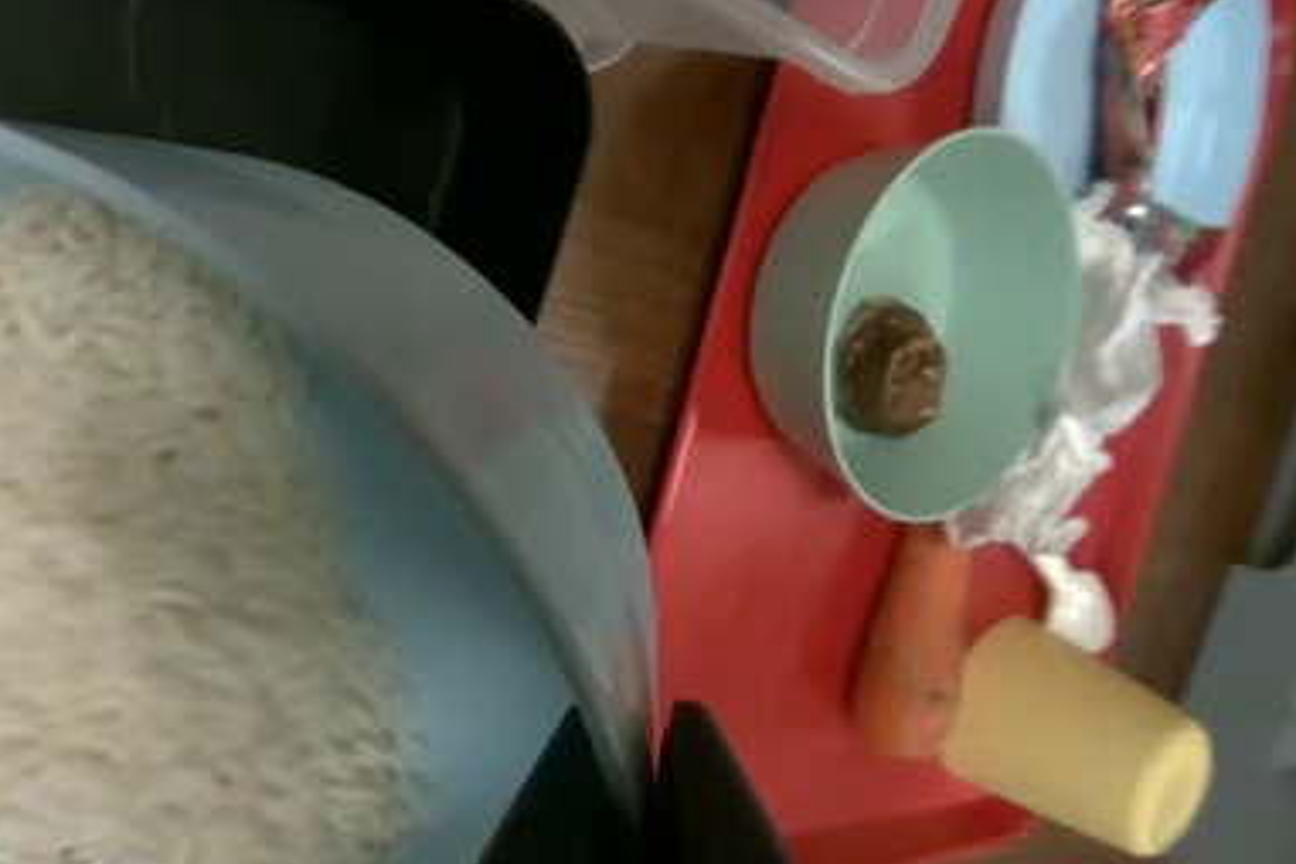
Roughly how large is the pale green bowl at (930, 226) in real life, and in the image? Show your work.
Physical span ~ 11.8 cm
Edge pixels: (805, 451), (1046, 161)
Span in pixels = sqrt((1046 - 805)**2 + (451 - 161)**2) = 377 px
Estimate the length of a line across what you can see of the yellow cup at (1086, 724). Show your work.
Physical span ~ 6.4 cm
Edge pixels: (1042, 814), (1115, 667)
Span in pixels = sqrt((1115 - 1042)**2 + (814 - 667)**2) = 164 px
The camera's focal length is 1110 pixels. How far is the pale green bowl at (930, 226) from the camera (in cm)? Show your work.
Distance from the camera = focal length * physical span / span in pixels = 1110 * 11.8 / 377 = 34.7 cm
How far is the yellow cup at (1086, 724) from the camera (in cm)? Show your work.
Distance from the camera = focal length * physical span / span in pixels = 1110 * 6.4 / 164 = 43.3 cm
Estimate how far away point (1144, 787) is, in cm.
40.2
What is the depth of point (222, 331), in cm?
11.1
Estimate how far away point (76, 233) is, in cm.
11.0
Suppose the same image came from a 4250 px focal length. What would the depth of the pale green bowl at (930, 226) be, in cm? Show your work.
Distance from the camera = focal length * physical span / span in pixels = 4250 * 11.8 / 377 = 133.0 cm
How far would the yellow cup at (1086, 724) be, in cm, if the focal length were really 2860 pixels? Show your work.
Distance from the camera = focal length * physical span / span in pixels = 2860 * 6.4 / 164 = 111.6 cm
